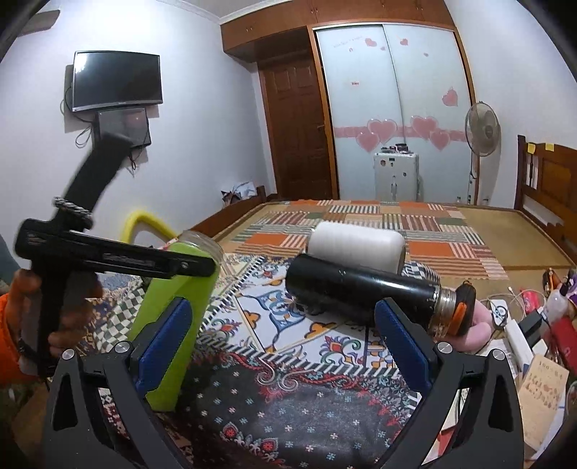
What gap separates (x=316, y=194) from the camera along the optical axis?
9.534 ft

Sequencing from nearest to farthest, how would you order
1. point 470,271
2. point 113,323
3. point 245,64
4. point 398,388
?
1. point 398,388
2. point 113,323
3. point 470,271
4. point 245,64

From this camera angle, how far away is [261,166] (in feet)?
9.41

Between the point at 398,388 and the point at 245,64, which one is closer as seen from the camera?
the point at 398,388

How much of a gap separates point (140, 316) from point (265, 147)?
3.04m

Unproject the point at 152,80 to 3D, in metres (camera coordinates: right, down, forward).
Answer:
(-0.917, -1.122, 1.079)

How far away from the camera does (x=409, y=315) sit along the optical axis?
188 mm

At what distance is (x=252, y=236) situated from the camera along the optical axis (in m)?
1.05

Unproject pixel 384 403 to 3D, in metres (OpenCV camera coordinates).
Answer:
(0.091, 0.146, 0.144)

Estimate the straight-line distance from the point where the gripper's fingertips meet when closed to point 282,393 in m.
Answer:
0.12

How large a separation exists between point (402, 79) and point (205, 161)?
79.13 inches

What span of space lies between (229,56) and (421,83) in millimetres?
2127

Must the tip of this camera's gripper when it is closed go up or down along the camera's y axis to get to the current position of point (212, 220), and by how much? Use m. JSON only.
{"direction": "up", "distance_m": 0.133}

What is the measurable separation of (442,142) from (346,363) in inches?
87.11

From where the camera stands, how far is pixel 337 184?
2159 mm

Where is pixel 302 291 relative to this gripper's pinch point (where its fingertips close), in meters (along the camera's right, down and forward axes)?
(0.024, 0.029, 0.146)

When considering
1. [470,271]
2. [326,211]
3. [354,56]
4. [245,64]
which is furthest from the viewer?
[245,64]

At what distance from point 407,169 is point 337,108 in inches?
35.84

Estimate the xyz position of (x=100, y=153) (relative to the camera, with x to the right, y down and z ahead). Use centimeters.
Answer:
(-11.3, -5.3, 9.7)

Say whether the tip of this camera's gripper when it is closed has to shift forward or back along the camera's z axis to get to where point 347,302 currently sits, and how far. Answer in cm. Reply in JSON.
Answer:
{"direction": "forward", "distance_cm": 10.7}

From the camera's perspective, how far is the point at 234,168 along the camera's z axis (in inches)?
90.24

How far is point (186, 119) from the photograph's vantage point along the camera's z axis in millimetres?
1567

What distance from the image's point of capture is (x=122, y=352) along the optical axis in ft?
0.20

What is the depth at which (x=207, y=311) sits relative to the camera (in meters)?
0.31

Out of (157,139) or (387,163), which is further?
(387,163)

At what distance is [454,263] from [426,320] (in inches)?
23.93
